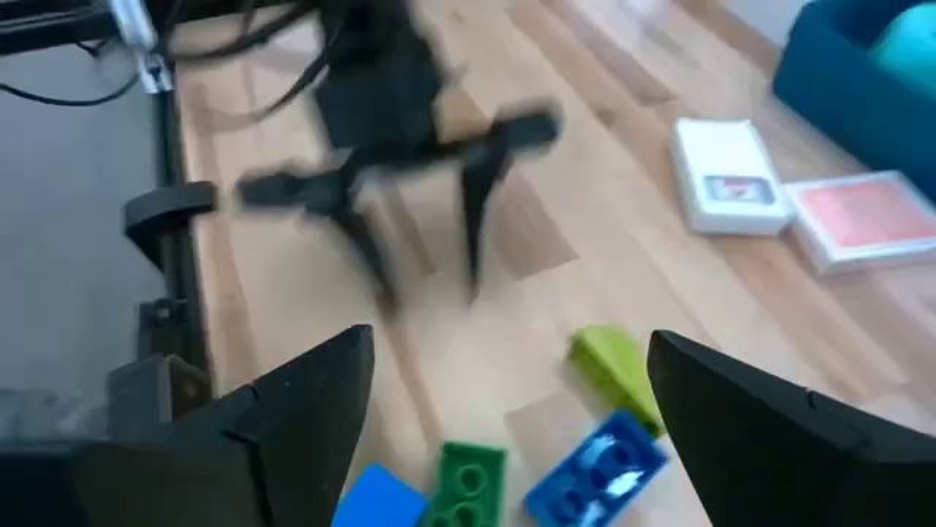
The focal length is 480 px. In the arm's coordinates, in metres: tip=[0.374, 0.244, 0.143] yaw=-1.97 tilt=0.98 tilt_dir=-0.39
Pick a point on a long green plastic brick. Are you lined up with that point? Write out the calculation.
Long green plastic brick: at (470, 483)
Spot straight below the gripper: (497, 473)
Error right in the image ≈ -0.012 m
Error up in the image ≈ -0.004 m
Image right, in the arm's axes = (cos(yaw), sin(yaw)) = (cos(-1.97), sin(-1.97)) = (-0.389, -0.921)
Image up, in the arm's axes = (-sin(yaw), cos(yaw)) = (0.921, -0.389)
Move = error right × image right + error up × image up = -0.012 × (-0.389, -0.921) + (-0.004) × (0.921, -0.389) = (0.001, 0.013) m
New position = tip + move = (0.374, 0.244) + (0.001, 0.013) = (0.375, 0.257) m
Distance to move = √(0.001² + 0.013²) = 0.013 m
Lined up (within 0.02 m)? 0.013 < 0.02, so yes
